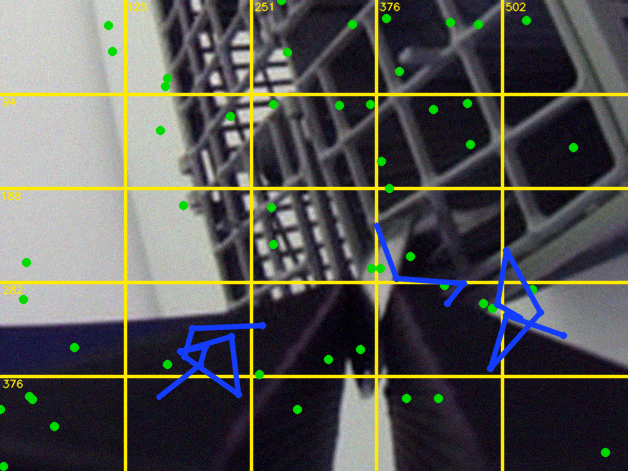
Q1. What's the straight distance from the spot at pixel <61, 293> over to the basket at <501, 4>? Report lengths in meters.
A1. 0.648 m

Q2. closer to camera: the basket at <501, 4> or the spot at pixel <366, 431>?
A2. the basket at <501, 4>

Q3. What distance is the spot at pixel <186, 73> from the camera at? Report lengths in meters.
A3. 0.212 m

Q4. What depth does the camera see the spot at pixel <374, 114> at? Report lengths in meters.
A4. 0.130 m

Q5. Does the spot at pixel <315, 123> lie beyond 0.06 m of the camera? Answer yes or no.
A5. yes

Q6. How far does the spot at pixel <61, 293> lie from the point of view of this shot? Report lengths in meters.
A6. 0.675 m

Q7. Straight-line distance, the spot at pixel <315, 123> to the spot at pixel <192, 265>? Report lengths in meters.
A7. 0.460 m

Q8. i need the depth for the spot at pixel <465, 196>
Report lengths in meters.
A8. 0.120 m

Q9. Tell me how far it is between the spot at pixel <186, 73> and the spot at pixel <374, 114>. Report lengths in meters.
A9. 0.100 m

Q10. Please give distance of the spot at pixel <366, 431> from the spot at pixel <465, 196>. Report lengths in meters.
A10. 0.301 m

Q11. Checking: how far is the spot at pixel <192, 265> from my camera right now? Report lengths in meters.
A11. 0.591 m

